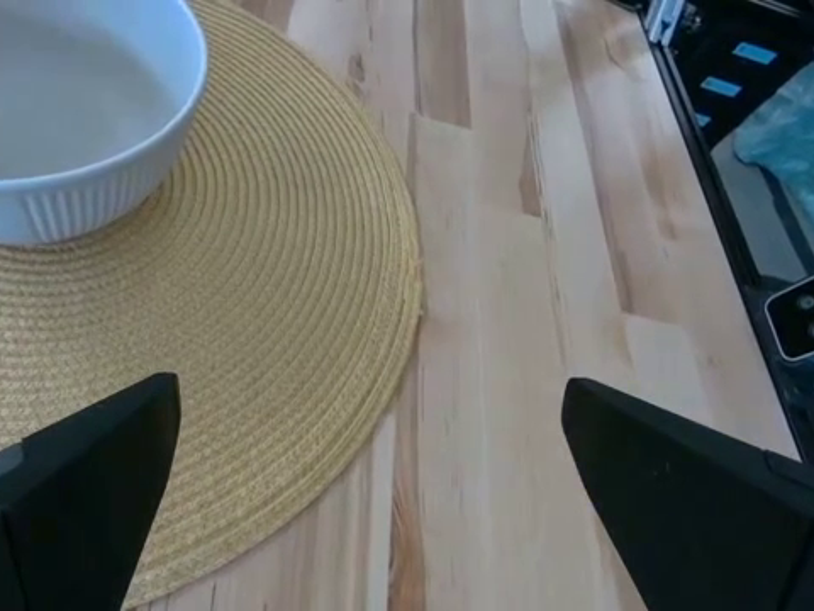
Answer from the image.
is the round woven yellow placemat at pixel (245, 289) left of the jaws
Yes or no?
Yes

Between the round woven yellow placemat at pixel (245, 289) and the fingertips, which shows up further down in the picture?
The fingertips

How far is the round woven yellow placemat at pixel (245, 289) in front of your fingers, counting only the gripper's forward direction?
148 mm

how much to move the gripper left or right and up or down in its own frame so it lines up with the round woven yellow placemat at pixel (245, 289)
52 mm to the left, then 22 mm down

